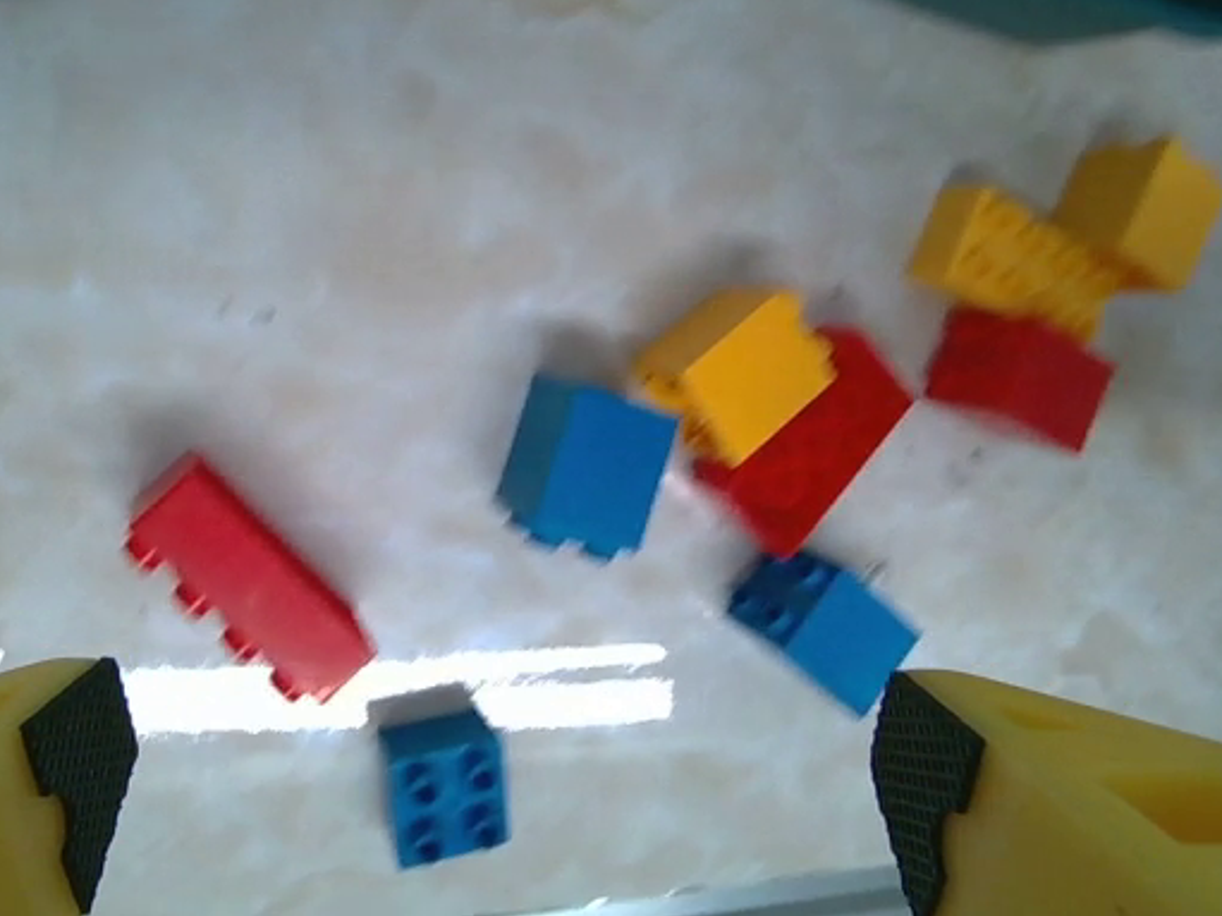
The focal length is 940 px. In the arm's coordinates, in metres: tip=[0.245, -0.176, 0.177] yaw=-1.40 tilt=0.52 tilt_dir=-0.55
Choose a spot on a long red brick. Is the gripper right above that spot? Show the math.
Long red brick: at (252, 579)
Where the gripper would land: (284, 455)
Error right in the picture ≈ -0.011 m
Error up in the picture ≈ -0.024 m
Picture right, in the arm's axes = (cos(yaw), sin(yaw)) = (cos(-1.40), sin(-1.40)) = (0.170, -0.985)
Picture up, in the arm's axes = (-sin(yaw), cos(yaw)) = (0.985, 0.170)
Move = error right * picture right + error up * picture up = -0.011 * (0.170, -0.985) + (-0.024) * (0.985, 0.170) = (-0.026, 0.007) m
New position = tip + move = (0.245, -0.176) + (-0.026, 0.007) = (0.219, -0.169) m
Distance to move = sqrt((-0.026)^2 + 0.007^2) = 0.027 m
Lined up (within 0.02 m)? 0.027 >= 0.02, so no
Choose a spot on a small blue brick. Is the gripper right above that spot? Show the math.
Small blue brick: at (445, 783)
Where the gripper would land: (284, 455)
Error right in the picture ≈ 0.039 m
Error up in the picture ≈ -0.088 m
Picture right, in the arm's axes = (cos(yaw), sin(yaw)) = (cos(-1.40), sin(-1.40)) = (0.170, -0.985)
Picture up, in the arm's axes = (-sin(yaw), cos(yaw)) = (0.985, 0.170)
Move = error right * picture right + error up * picture up = 0.039 * (0.170, -0.985) + (-0.088) * (0.985, 0.170) = (-0.080, -0.053) m
New position = tip + move = (0.245, -0.176) + (-0.080, -0.053) = (0.165, -0.229) m
Distance to move = sqrt((-0.080)^2 + (-0.053)^2) = 0.096 m
Lined up (within 0.02 m)? 0.096 >= 0.02, so no
